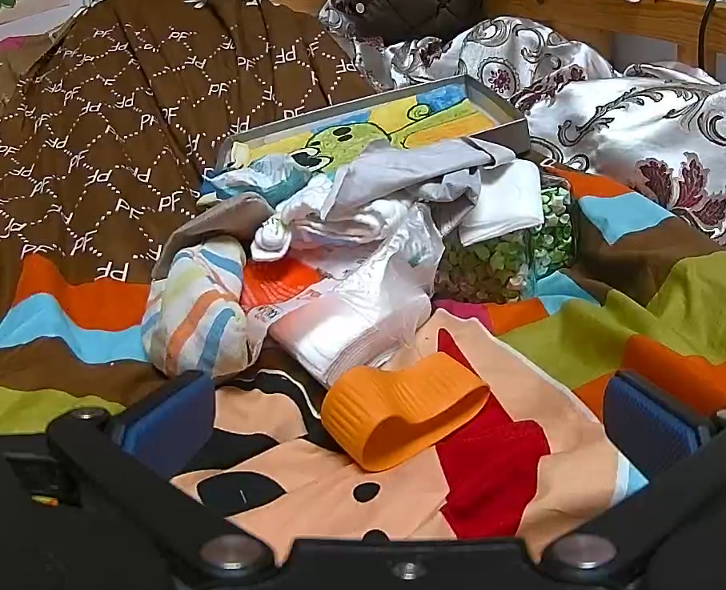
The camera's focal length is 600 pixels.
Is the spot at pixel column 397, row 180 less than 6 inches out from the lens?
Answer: No
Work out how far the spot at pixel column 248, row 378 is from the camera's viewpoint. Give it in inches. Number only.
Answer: 11.7
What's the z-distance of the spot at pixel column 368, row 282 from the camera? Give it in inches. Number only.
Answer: 11.7
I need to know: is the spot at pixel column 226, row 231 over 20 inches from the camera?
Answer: No
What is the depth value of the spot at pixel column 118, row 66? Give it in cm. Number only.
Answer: 81.1
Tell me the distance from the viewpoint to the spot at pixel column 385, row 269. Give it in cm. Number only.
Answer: 29.7
